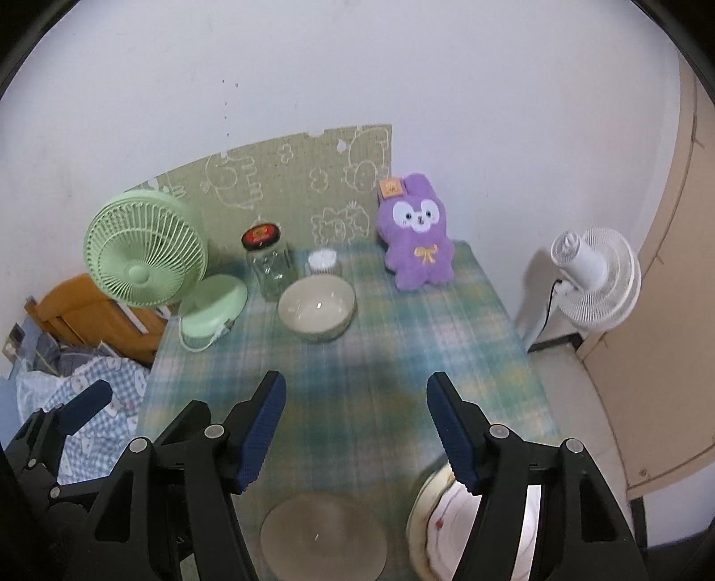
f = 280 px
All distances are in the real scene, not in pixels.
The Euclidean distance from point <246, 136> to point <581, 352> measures 1633 mm.
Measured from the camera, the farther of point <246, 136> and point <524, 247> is point <524, 247>.
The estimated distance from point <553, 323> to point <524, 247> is 613 mm.
